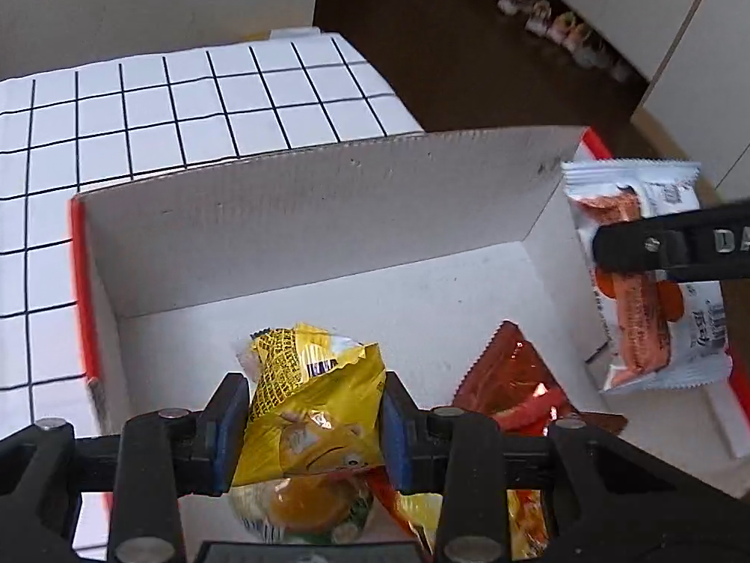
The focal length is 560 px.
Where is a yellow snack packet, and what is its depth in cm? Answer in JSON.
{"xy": [314, 407], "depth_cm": 13.7}
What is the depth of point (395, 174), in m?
0.28
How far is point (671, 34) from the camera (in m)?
1.49
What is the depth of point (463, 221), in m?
0.34
